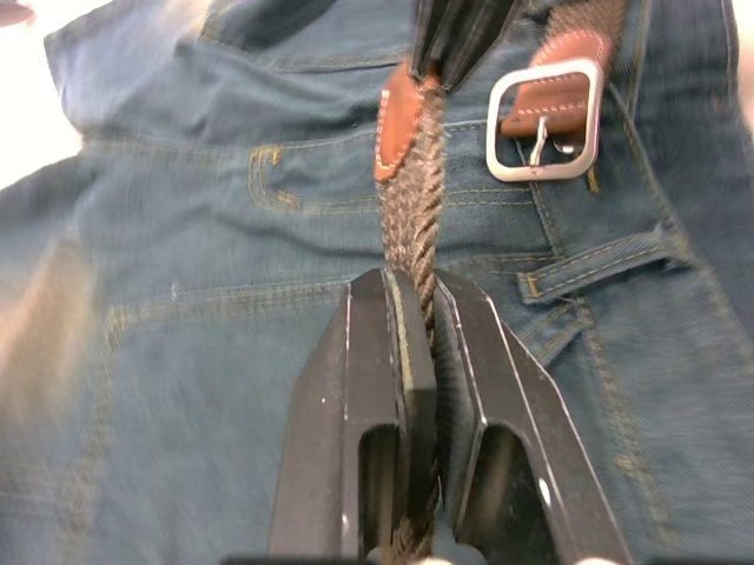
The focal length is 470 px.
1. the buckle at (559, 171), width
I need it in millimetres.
The breadth of the buckle at (559, 171) is about 44 mm.
